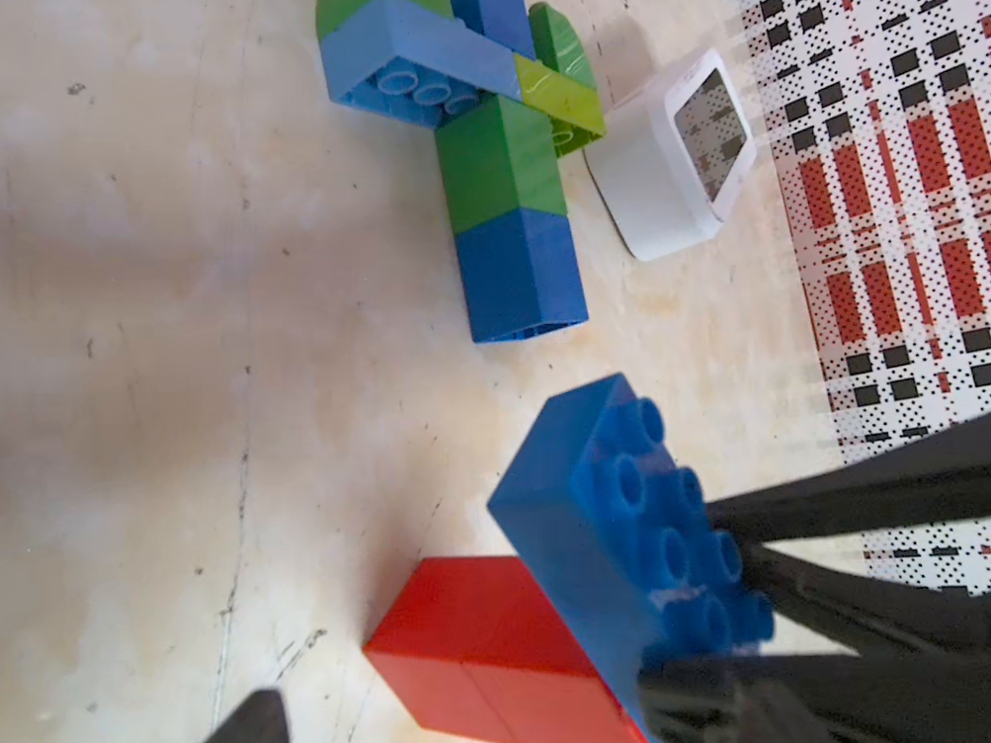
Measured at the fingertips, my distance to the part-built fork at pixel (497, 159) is 18 centimeters.
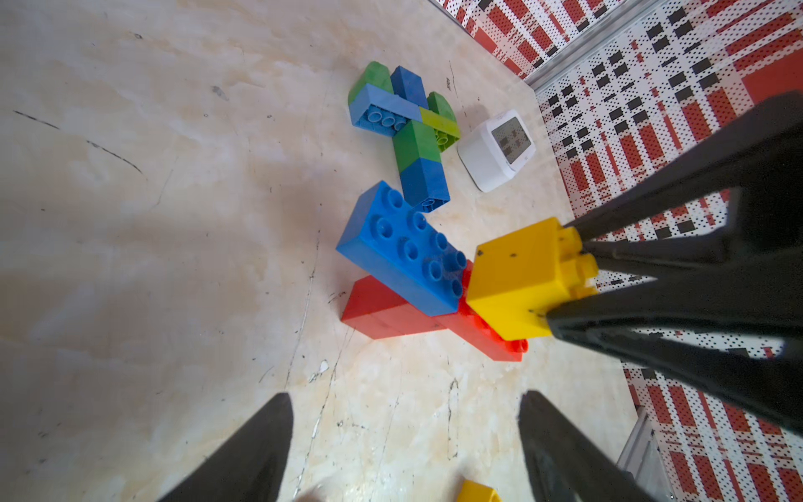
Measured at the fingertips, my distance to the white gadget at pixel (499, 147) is 33 centimeters.
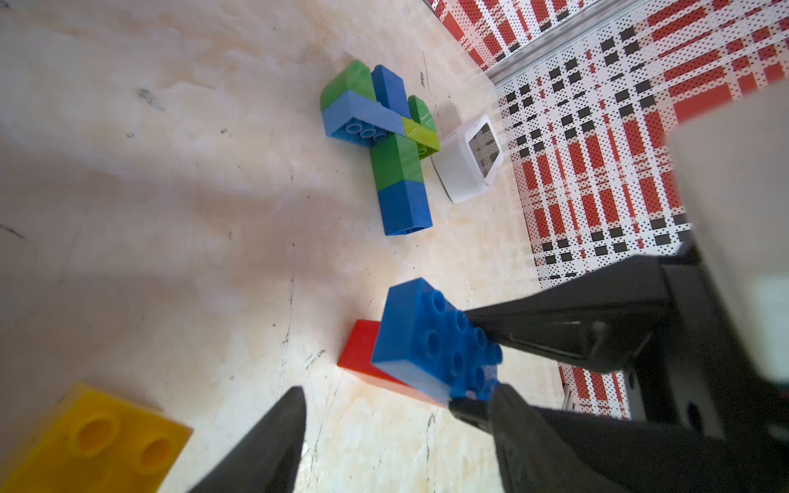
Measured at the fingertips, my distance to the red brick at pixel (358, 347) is 9 centimeters.
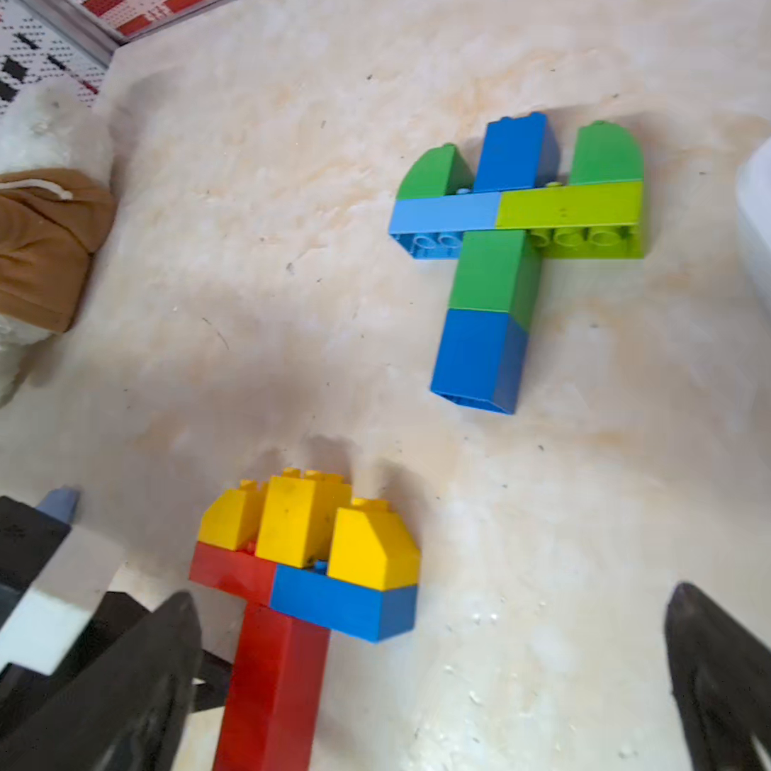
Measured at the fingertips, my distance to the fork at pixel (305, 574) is 15 centimeters.
